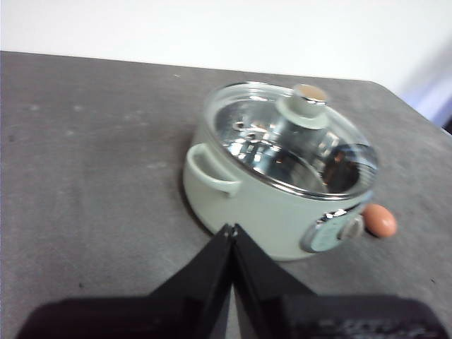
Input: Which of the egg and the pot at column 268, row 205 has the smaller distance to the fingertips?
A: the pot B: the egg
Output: A
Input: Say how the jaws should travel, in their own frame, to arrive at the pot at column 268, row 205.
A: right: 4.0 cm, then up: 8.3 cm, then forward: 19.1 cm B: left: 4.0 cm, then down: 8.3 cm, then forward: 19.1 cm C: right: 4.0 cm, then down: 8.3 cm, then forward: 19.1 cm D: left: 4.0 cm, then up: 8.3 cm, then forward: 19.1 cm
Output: C
